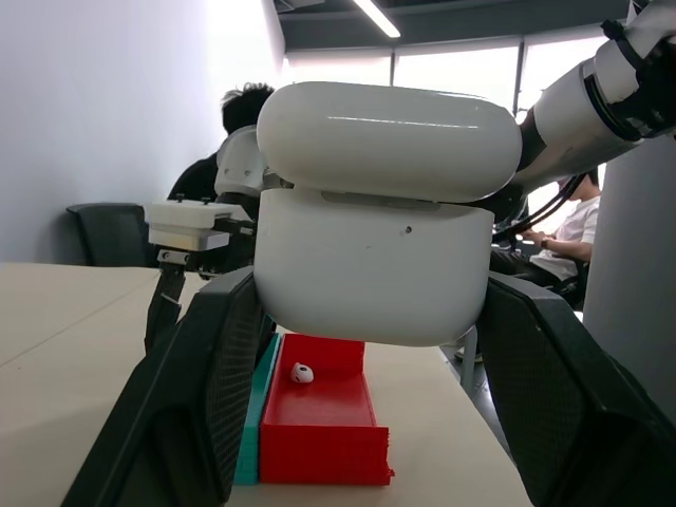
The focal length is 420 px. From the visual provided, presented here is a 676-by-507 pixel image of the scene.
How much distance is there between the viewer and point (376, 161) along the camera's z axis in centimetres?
7.7

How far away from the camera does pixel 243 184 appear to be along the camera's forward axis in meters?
0.29

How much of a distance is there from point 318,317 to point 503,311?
3.8 cm

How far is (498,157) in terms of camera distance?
76mm

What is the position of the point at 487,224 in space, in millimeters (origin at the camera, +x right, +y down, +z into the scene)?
(32, -7, 89)

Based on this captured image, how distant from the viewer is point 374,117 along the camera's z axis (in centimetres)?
7.5

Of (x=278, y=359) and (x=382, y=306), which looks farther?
(x=278, y=359)

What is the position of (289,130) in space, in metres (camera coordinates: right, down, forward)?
(-0.008, -0.023, 0.075)

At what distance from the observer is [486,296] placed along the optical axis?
92 millimetres

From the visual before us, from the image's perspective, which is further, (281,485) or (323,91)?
(281,485)

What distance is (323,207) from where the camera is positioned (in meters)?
0.09

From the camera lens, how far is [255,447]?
239mm

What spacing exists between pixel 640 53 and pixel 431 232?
0.907 feet

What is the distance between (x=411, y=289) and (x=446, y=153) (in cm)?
2.8

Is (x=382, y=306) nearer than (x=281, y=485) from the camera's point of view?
Yes

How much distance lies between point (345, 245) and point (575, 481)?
5.6cm

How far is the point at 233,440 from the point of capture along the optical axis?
7.5 centimetres

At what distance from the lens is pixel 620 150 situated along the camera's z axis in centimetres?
29.8

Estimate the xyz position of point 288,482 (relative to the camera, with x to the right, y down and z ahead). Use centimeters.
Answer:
(-2.9, 13.8, 24.9)

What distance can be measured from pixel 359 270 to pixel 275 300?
0.02m

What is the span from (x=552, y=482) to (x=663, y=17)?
307 mm
